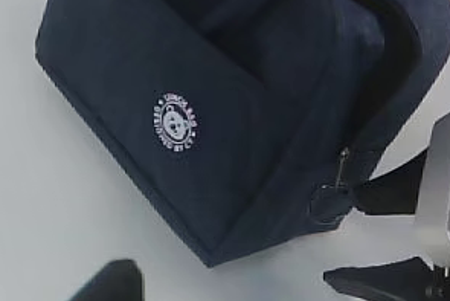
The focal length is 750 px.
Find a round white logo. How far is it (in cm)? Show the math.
Location: (176, 122)
Opposite edges: (176, 95), (176, 152)
Span in pixels = 152 - 95 = 57 px
Real span ≈ 3.4 cm
Distance from the camera = focal length * real span / span in pixels = 750 * 3.4 / 57 = 44.7 cm
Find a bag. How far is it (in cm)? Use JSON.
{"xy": [244, 35], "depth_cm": 38.9}
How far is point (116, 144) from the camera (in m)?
0.481
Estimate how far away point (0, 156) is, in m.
0.480
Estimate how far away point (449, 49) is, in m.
0.415
